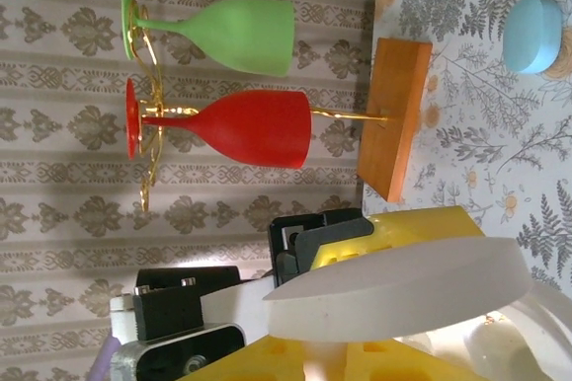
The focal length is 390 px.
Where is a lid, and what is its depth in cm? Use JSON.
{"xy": [422, 286], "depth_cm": 5.7}
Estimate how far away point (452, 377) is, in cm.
6.7
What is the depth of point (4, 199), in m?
0.579
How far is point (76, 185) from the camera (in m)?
0.605
